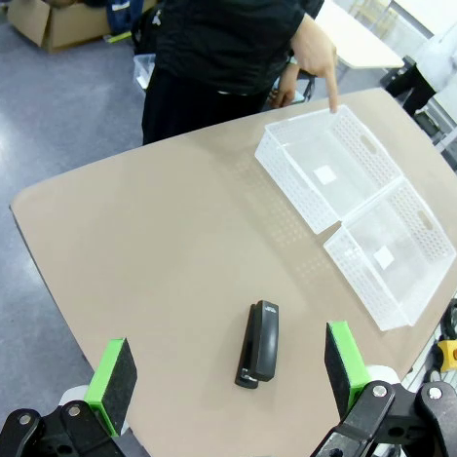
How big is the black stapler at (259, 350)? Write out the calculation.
Physical size ≈ 12.1 cm
Endpoints: (252, 388), (270, 302)
Size in pixels = sqrt((270 - 252)^2 + (388 - 302)^2) = 88 px
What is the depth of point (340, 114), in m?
0.730
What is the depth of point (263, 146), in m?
0.619
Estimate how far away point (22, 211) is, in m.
0.466
